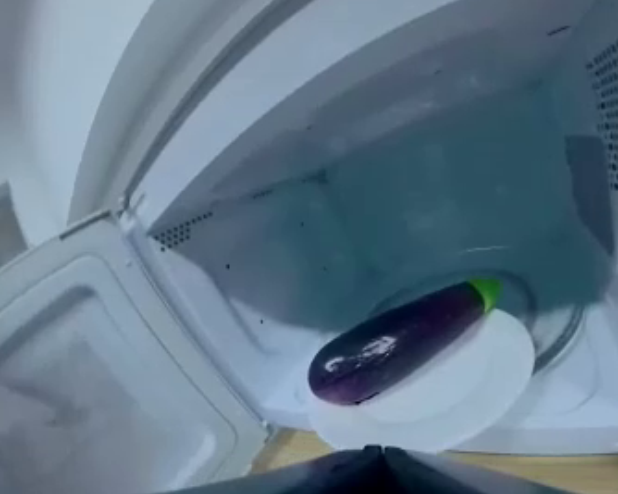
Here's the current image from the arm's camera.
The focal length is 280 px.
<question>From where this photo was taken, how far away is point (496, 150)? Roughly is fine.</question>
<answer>~0.26 m</answer>
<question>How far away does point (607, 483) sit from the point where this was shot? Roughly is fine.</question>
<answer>~0.06 m</answer>
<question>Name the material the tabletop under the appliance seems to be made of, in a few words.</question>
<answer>light wood</answer>
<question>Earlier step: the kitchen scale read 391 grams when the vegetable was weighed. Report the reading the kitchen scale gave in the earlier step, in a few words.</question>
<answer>391 grams</answer>
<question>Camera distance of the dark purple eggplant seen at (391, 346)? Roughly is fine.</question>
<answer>~0.16 m</answer>
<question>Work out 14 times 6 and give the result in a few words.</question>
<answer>84</answer>
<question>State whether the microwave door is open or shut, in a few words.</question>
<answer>it is open</answer>
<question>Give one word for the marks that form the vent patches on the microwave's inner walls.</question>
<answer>dots</answer>
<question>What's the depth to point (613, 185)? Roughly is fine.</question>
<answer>~0.09 m</answer>
